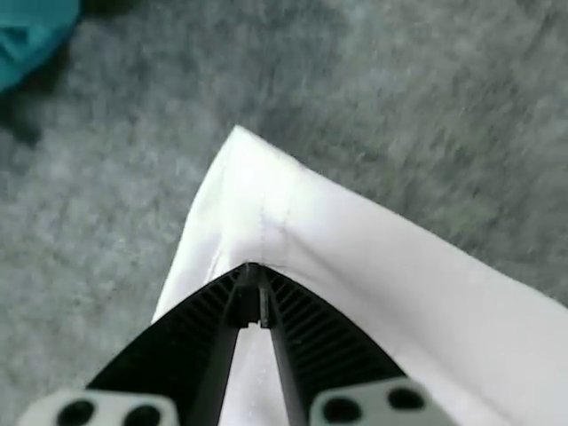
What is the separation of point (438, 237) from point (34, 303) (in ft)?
0.405

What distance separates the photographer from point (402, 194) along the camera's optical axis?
117 millimetres

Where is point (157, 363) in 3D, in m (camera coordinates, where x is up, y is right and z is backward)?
(-0.033, -0.025, -0.087)

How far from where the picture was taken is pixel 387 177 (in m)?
0.115

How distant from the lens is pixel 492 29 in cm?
10.6

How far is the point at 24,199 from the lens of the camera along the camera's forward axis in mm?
115

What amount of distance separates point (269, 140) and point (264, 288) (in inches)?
1.67

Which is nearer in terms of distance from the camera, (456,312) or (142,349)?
(142,349)

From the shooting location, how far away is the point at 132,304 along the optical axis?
12.4cm

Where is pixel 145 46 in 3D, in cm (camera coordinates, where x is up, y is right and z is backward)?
(4.2, -3.3, -10.5)

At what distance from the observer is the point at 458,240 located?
12.1 cm

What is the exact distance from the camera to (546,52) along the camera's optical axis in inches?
4.22

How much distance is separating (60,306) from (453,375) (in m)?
0.124

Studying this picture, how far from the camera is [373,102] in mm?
110

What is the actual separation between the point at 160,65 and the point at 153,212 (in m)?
0.040

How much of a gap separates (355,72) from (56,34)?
7.7 centimetres

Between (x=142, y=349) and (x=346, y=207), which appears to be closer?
(x=142, y=349)

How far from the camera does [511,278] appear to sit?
124 millimetres

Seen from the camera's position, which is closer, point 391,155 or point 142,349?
point 142,349

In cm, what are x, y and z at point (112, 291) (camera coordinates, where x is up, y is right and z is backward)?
(-2.5, -4.8, -12.2)

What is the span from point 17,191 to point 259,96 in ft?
0.241
